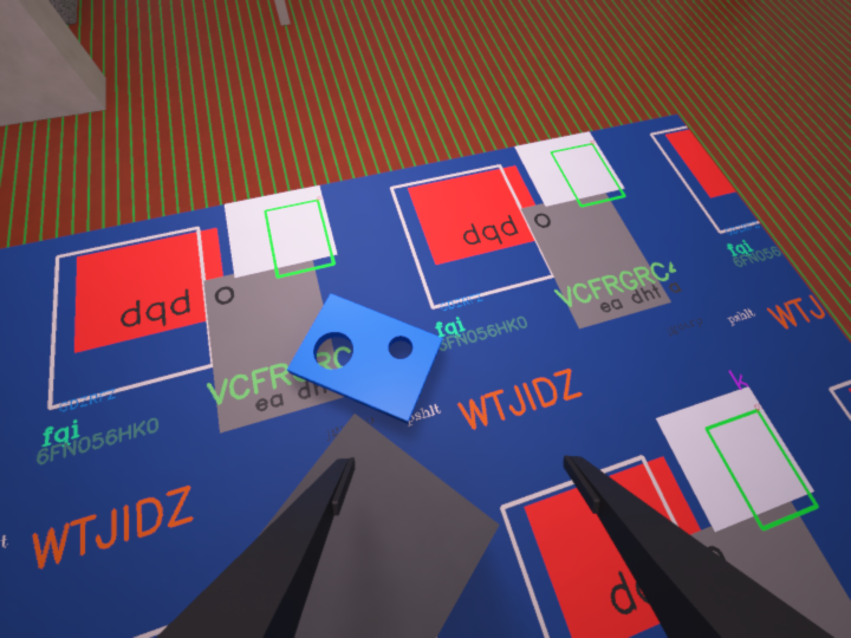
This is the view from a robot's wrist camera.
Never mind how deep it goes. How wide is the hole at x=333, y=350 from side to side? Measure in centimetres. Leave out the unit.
2.5

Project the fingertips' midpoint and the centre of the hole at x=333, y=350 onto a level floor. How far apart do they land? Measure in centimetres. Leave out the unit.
9.6

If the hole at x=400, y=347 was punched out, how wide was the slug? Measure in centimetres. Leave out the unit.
1.6

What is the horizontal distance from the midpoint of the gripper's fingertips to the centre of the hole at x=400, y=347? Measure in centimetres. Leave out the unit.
7.6

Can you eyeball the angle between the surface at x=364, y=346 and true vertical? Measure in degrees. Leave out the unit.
90

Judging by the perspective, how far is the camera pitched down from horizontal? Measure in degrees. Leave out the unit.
67

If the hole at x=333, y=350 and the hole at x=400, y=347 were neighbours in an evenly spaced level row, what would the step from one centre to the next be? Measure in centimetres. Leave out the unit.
4.2

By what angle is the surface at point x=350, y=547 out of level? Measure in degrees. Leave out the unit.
0

